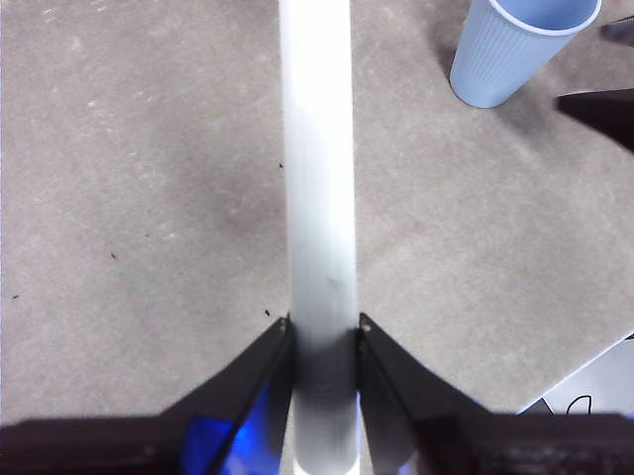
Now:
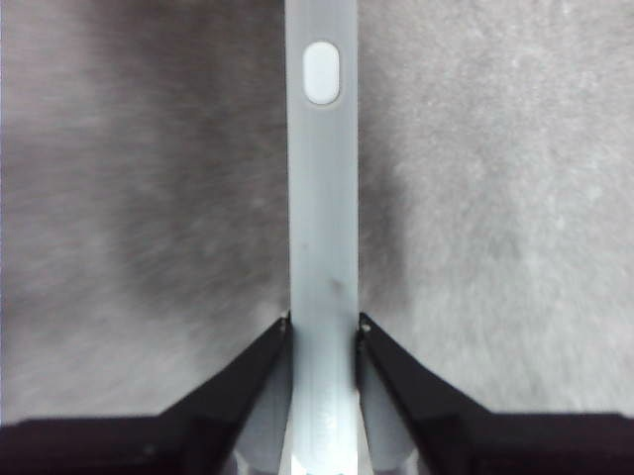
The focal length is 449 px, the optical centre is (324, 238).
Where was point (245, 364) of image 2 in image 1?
on the gripper
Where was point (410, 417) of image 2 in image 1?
on the gripper
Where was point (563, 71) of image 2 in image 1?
[380, 95]
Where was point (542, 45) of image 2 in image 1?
[367, 88]
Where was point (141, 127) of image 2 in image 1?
[212, 171]
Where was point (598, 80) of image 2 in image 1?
[399, 93]
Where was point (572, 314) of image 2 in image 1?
[423, 189]
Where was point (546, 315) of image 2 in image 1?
[410, 193]
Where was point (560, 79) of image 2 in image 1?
[380, 99]
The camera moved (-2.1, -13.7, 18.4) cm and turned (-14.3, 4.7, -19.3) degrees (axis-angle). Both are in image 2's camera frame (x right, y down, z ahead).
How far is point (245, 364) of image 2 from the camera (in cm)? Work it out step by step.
In image 1: it moves with the camera, so can't triangulate
Depth by eye ≈ 9.8 cm
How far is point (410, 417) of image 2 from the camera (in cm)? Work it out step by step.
In image 1: it moves with the camera, so can't triangulate
Depth by eye ≈ 7.9 cm
